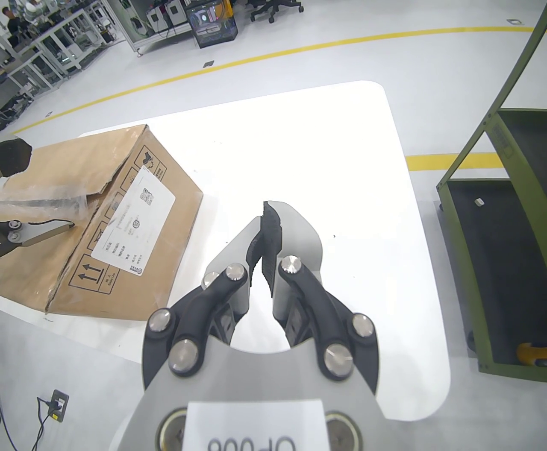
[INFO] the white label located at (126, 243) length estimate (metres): 0.127
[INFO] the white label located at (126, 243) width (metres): 0.069
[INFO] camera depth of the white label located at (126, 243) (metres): 0.250
